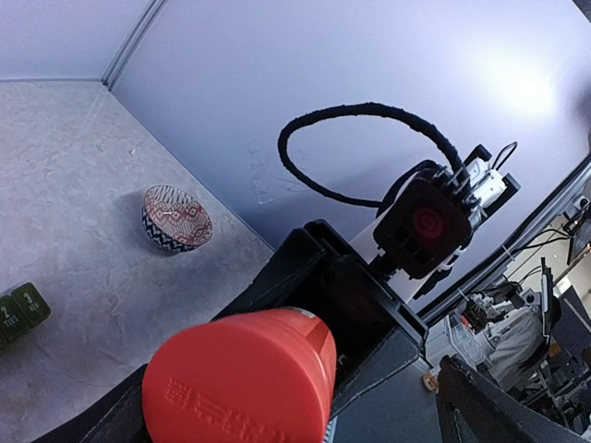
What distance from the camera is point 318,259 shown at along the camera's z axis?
171 mm

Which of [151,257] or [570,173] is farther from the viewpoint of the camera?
[570,173]

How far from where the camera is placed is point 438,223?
0.427 ft

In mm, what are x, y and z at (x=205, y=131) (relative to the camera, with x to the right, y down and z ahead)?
(-215, -213, 730)

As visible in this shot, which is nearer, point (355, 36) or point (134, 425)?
point (134, 425)

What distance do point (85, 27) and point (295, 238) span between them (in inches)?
28.29

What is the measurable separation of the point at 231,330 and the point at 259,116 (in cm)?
67.6

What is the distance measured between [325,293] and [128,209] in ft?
1.325

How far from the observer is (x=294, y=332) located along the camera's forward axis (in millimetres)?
89

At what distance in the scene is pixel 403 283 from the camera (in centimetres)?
18.2

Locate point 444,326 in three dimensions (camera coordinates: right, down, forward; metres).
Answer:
(0.422, 0.297, 0.835)

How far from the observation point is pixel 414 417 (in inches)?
22.24

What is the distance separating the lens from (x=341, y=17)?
0.587m

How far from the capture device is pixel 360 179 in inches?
27.09

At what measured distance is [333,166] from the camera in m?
0.692

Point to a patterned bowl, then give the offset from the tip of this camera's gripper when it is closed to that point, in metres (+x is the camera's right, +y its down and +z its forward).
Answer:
(175, 219), offset (-0.197, -0.055, 0.410)

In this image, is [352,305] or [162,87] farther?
[162,87]

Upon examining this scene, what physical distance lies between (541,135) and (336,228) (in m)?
0.524
